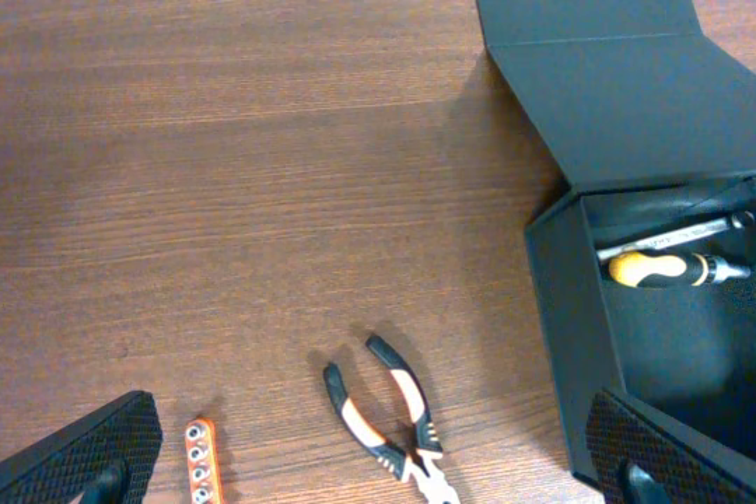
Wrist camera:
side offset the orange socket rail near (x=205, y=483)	11.0 cm left.
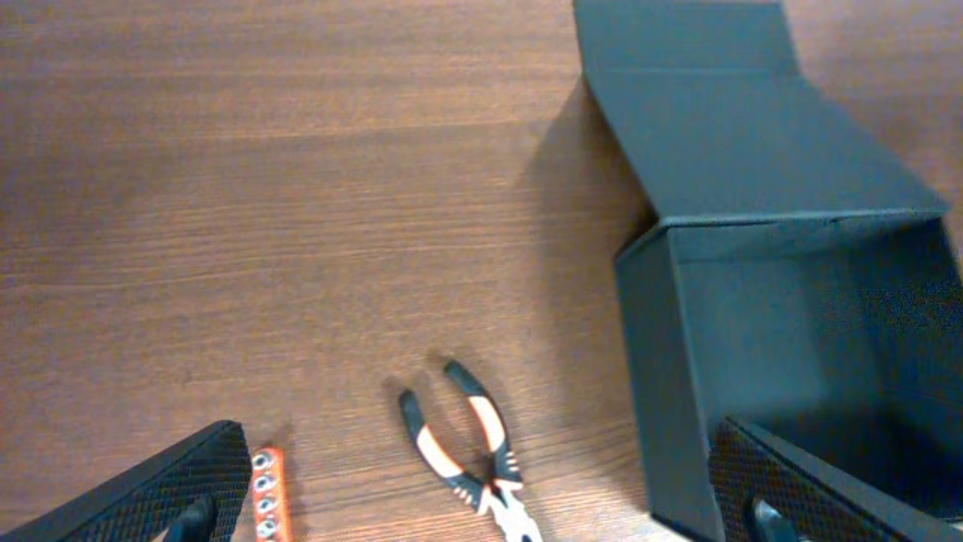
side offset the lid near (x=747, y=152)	18.7 cm right.
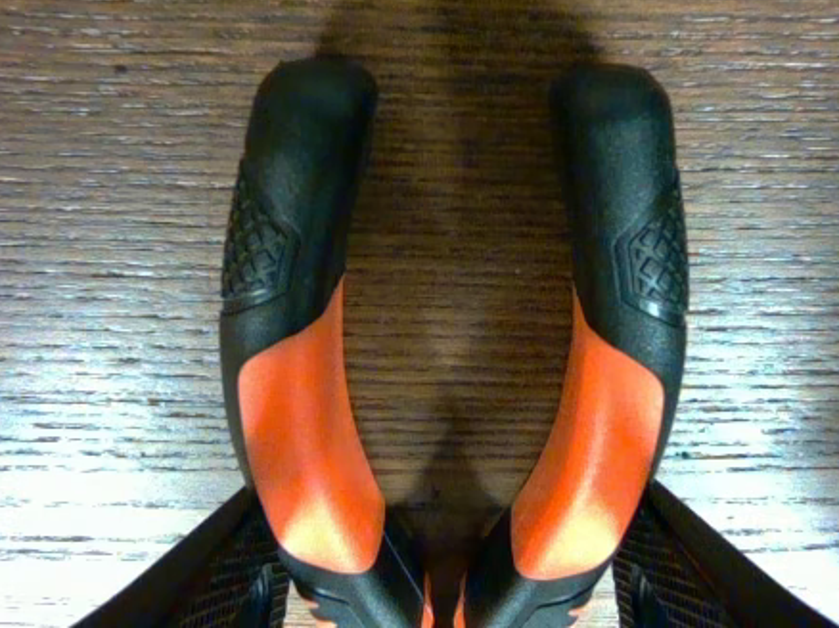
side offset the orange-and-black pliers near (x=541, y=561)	1.1 cm right.
